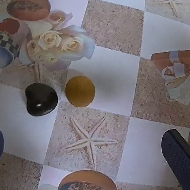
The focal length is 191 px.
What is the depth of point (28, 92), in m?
0.154
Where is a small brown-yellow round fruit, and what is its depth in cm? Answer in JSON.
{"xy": [80, 91], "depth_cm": 16.0}
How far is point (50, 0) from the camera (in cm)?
20.6
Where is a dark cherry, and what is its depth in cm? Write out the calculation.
Pixel: (40, 99)
Edge pixels: (40, 82), (43, 115)
Span in pixels = sqrt((43 - 40)^2 + (115 - 82)^2) = 33 px
Actual span: about 2.8 cm
Distance = focal length * actual span / span in pixels = 191 * 2.8 / 33 = 16.2 cm
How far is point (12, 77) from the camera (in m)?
0.177
